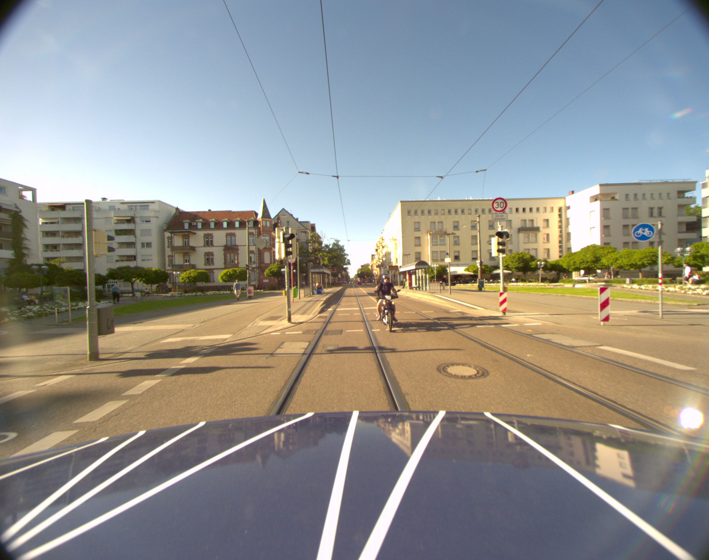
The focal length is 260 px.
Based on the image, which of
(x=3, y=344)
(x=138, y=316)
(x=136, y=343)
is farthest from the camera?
(x=138, y=316)

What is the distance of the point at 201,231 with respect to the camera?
55941 millimetres

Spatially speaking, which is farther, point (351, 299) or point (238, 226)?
point (238, 226)

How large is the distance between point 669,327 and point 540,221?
194 feet

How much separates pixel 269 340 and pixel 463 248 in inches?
2195

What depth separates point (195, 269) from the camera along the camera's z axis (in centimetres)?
4996

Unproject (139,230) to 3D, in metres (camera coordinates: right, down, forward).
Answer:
(-46.63, -10.58, 55.90)

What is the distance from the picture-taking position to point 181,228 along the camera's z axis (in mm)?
56304

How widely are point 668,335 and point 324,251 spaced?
5407 cm

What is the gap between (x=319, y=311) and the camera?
13.3 metres

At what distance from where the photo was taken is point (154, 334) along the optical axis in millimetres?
9096

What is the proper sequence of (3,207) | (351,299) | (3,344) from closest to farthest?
(3,344), (351,299), (3,207)

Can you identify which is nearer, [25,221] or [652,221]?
[25,221]

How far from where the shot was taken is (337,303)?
62.3 ft

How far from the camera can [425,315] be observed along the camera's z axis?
11475 millimetres

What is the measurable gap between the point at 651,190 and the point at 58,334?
80241 mm

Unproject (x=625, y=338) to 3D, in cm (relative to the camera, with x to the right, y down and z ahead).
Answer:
(692, 149, 645)

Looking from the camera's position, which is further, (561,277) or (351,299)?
(561,277)

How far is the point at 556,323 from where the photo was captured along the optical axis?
872 centimetres

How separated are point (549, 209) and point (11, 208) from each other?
3796 inches

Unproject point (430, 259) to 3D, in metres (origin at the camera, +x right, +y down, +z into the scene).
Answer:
(16.46, -4.37, 55.53)

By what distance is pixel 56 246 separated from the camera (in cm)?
6005

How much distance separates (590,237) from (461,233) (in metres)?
24.1
